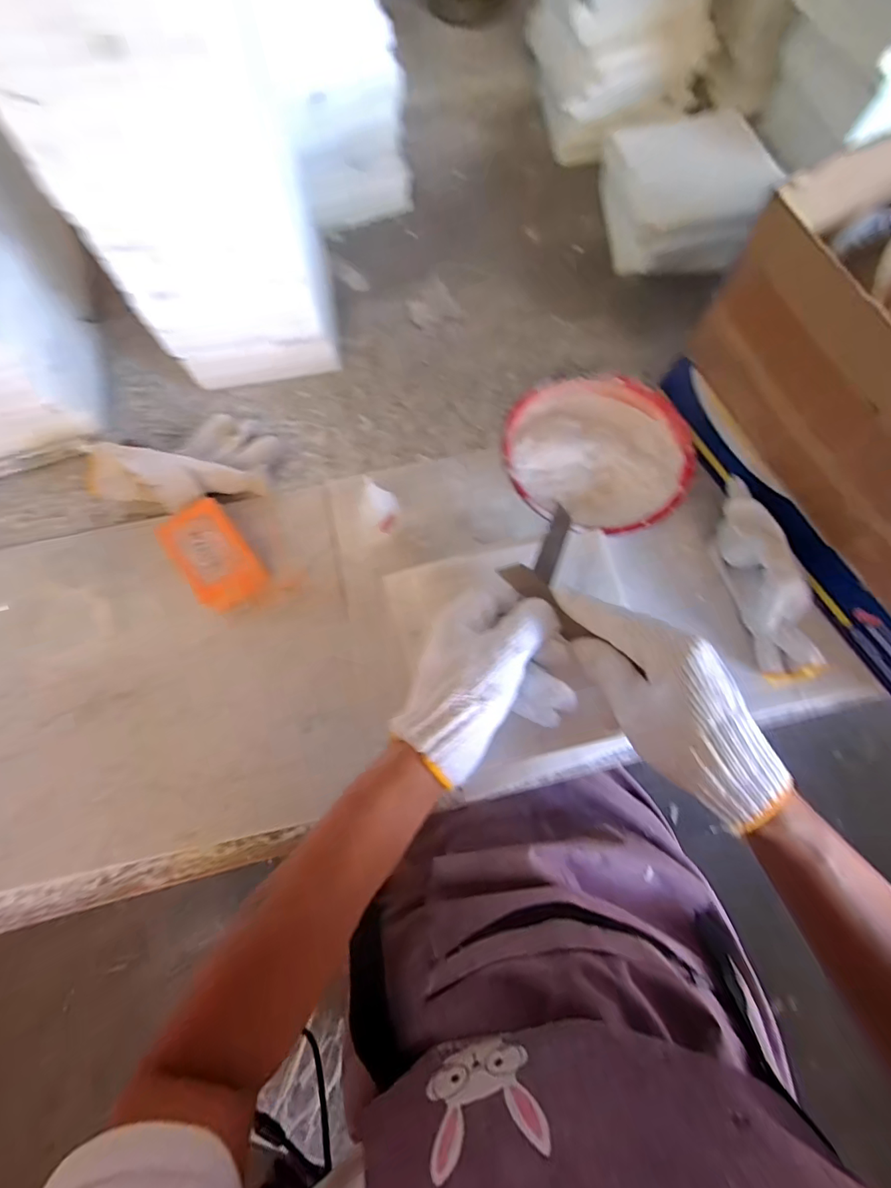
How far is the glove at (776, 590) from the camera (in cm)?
40.3
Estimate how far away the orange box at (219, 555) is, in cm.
43.9
